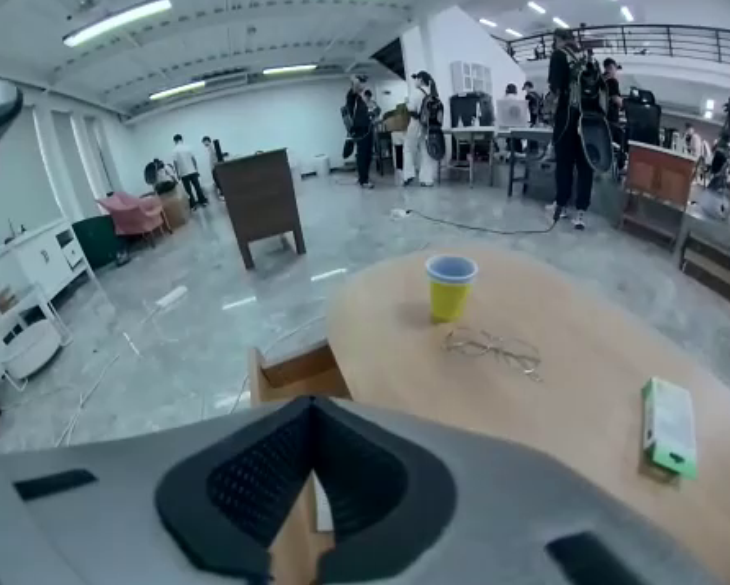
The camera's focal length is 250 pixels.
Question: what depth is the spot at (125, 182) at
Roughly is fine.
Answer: Around 3.22 metres

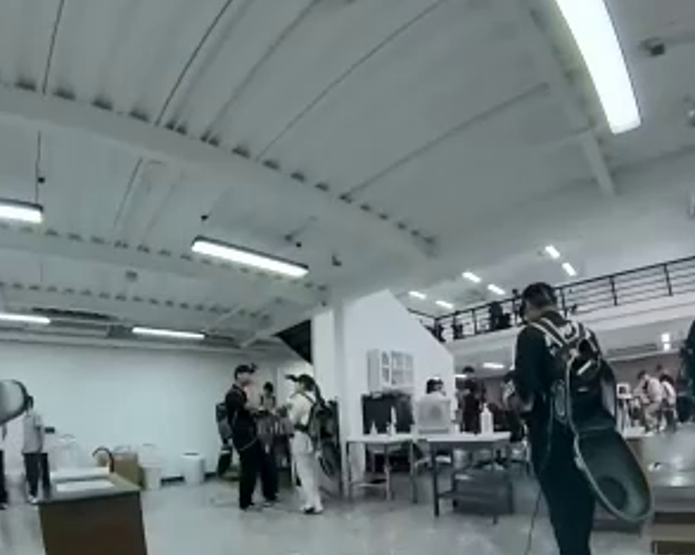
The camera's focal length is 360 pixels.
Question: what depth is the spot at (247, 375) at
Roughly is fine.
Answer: Around 4.06 metres

